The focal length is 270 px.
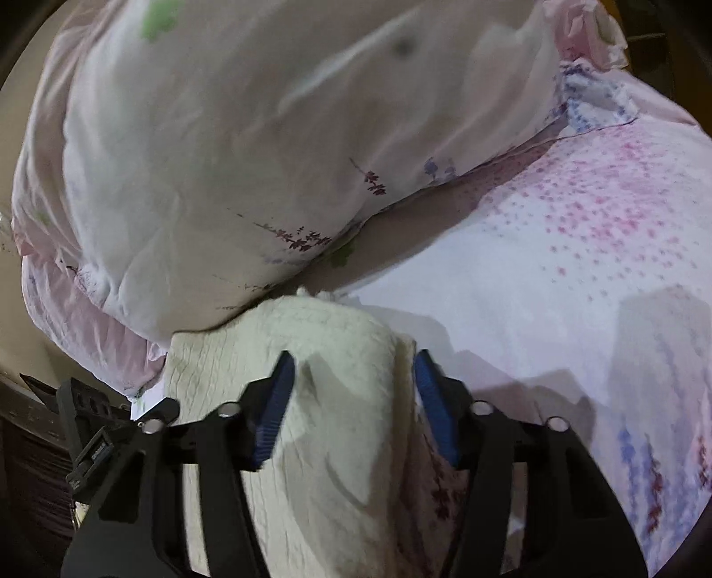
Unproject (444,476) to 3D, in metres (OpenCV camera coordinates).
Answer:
(0.045, 0.092, 0.107)

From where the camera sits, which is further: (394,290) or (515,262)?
(394,290)

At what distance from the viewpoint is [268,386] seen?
91 millimetres

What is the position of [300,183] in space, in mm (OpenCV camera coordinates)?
(-26, -52, 122)

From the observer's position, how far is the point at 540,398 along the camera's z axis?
0.10 m

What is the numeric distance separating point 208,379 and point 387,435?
159mm

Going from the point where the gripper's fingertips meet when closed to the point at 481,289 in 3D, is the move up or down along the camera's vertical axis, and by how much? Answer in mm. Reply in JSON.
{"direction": "up", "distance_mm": 37}

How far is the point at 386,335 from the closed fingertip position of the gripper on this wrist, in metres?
0.02

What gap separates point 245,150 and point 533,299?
0.15m

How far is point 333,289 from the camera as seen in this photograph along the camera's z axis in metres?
0.21

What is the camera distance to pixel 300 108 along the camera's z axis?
0.09 meters

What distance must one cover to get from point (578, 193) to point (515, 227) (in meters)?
0.05

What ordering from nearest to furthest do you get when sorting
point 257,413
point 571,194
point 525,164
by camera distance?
point 257,413, point 571,194, point 525,164

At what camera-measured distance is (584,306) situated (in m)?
0.10

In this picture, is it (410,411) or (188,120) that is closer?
(188,120)

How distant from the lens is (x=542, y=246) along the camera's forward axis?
123 mm

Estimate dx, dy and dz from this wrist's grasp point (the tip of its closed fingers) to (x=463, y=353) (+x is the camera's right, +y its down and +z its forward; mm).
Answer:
(55, -4, 2)

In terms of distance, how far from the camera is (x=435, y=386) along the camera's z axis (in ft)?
0.29

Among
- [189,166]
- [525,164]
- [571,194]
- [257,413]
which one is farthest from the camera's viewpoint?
[525,164]

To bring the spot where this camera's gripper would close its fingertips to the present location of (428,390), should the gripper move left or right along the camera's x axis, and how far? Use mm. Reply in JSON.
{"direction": "right", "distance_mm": 27}

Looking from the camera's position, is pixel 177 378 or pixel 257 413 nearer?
pixel 257 413

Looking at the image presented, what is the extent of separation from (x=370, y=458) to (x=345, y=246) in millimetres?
160

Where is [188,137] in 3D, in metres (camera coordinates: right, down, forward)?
(-0.070, -0.065, 0.086)

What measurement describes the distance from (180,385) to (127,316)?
4.02 inches

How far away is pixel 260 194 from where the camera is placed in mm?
121

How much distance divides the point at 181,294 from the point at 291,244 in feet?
0.33

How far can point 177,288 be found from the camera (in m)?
0.17
